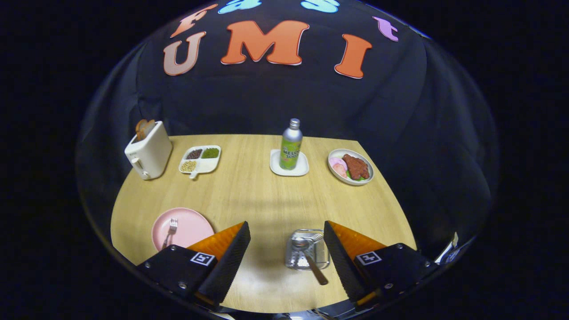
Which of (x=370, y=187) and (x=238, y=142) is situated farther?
(x=238, y=142)

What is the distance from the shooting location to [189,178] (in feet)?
1.359

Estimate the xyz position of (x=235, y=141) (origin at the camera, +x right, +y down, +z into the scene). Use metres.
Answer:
(-0.232, -0.126, 0.615)

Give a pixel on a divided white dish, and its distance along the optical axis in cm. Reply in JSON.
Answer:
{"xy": [200, 159], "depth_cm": 47.1}

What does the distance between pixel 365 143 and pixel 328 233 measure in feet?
2.702

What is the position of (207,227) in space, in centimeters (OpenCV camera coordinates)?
(-19.4, 17.1, 28.6)

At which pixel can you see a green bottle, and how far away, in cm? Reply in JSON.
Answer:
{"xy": [291, 144], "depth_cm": 41.5}

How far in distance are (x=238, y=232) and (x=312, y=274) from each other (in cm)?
28.1

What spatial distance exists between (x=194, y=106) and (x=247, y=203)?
1.994 feet

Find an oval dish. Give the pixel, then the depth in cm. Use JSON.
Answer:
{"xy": [351, 166], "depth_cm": 51.1}

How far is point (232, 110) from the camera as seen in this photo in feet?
2.003

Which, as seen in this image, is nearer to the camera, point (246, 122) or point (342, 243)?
point (342, 243)

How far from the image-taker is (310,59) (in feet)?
1.434

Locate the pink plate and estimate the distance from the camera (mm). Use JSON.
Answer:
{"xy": [183, 227], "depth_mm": 275}

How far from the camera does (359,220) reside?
36.5 centimetres

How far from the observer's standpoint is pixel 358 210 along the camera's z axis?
15.54 inches

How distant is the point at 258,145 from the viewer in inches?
23.97

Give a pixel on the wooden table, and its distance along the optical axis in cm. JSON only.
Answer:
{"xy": [262, 195], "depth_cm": 41.5}

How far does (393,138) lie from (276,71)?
80.9 centimetres

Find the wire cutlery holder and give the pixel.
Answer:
(307, 250)

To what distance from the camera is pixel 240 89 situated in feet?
1.740

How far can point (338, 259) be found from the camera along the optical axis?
0.080 metres
